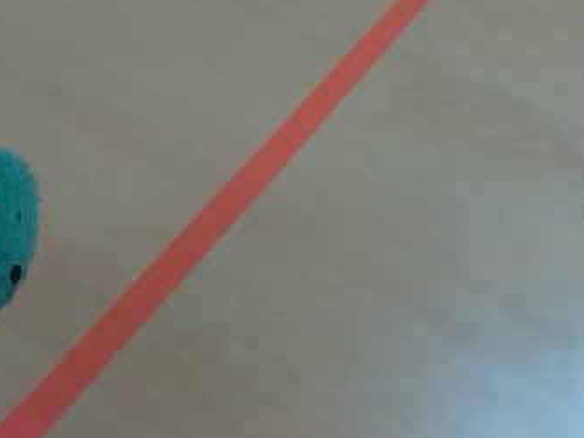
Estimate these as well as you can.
Relative to the camera, is the point at (x=201, y=120) farther off than the point at (x=25, y=437)? Reply YES or NO. YES
What distance is the point at (x=241, y=16) from the camera at? Tell me briefly. 48.8 centimeters.
Find the distance between the point at (x=313, y=234) and the camera. Tell me briefly. It's 38.6 centimeters away.
How much distance separates the camera from the point at (x=292, y=296)? Tell me briefly. Around 36.6 centimeters.
